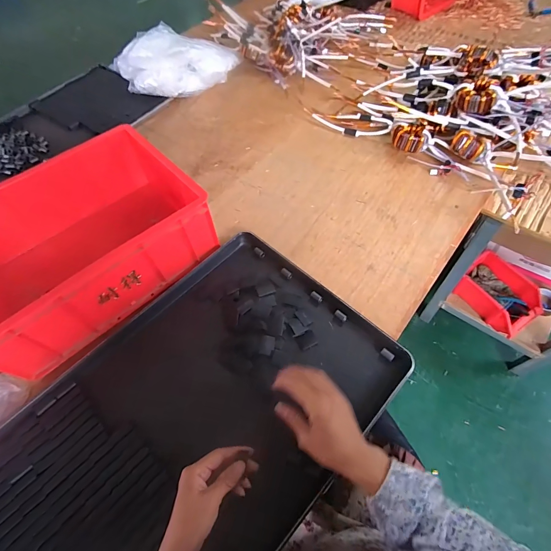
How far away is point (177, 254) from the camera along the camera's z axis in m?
0.598

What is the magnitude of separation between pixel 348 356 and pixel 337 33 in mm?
983

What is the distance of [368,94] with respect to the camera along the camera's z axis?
0.811 m

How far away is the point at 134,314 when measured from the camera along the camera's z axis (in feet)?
1.970

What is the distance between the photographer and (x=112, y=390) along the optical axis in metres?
0.522

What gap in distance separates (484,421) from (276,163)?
3.667 ft

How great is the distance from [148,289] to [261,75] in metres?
0.771

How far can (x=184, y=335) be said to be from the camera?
56.0 cm

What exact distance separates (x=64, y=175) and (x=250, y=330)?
491mm

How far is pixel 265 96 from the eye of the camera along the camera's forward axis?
945 mm

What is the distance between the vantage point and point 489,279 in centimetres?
112.9

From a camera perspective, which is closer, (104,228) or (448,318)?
(104,228)

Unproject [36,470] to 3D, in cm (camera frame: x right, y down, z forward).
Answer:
(-33.1, 27.0, 47.4)

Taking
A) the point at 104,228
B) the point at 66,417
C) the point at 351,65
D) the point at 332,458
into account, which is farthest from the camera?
the point at 351,65

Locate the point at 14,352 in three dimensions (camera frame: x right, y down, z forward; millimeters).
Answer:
(-377, 111, 489)

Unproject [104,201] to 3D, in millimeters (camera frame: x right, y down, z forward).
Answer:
(-376, -165, 730)

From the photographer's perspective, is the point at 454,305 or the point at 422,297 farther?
the point at 454,305

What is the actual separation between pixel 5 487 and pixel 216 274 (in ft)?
1.383

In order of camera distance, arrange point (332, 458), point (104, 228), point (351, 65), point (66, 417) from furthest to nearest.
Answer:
point (351, 65)
point (104, 228)
point (66, 417)
point (332, 458)

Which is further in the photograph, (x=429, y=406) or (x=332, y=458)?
(x=429, y=406)

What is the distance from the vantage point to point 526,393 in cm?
117.4

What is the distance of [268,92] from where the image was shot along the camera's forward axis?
95.2 centimetres

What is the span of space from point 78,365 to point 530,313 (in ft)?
4.094
